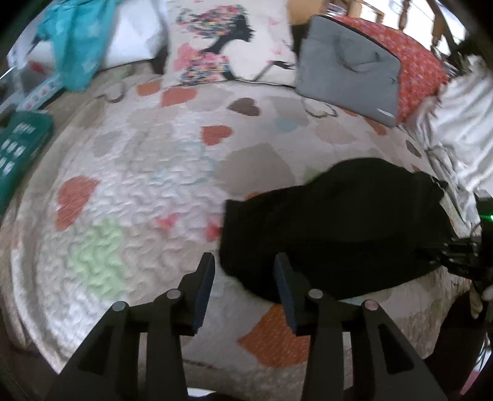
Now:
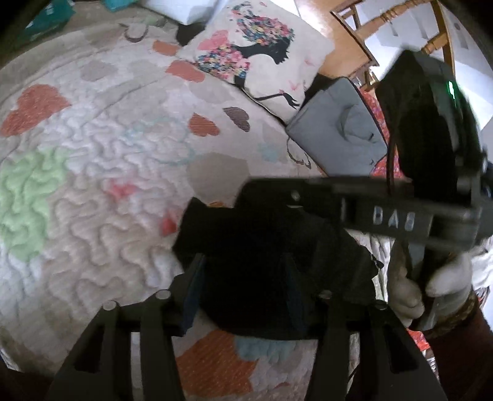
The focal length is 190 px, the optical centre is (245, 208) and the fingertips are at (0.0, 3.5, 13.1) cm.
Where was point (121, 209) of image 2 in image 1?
[172, 235]
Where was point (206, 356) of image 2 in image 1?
[272, 328]
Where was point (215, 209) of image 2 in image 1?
[251, 200]
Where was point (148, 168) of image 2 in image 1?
[181, 195]
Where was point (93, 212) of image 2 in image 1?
[151, 247]
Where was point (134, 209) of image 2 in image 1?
[182, 230]
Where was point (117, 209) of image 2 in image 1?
[169, 237]
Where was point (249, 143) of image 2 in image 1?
[264, 125]
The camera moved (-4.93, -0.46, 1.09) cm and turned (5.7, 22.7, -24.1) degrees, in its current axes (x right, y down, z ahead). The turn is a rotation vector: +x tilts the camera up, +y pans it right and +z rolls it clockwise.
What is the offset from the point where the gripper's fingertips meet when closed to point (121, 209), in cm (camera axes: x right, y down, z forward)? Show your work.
Match in image 1: (172, 235)
Lens distortion: too large to triangulate
Depth by eye ~ 13.1 cm
Right of the camera ~ -10.1 cm
Down from the camera ~ 0.1 cm
From the fingertips = (right, down, depth) - fingertips = (-10.1, 0.1, 13.1) - (0.0, 3.5, 13.1) = (-10.1, -3.4, 0.0) cm
If I closed now, would that point be between the fingertips? no
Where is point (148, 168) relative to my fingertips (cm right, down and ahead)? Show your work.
Match in image 1: (181, 195)
Lens distortion: too large to triangulate
Depth by eye ~ 17.0 cm
Right of the camera ~ -9.8 cm
Down from the camera ~ -4.0 cm
From the fingertips = (right, down, depth) - fingertips = (-9.8, -4.0, 17.0) - (0.0, 3.5, 13.1) = (-9.8, -7.5, 3.9) cm
If I closed now, would that point be between the fingertips? no
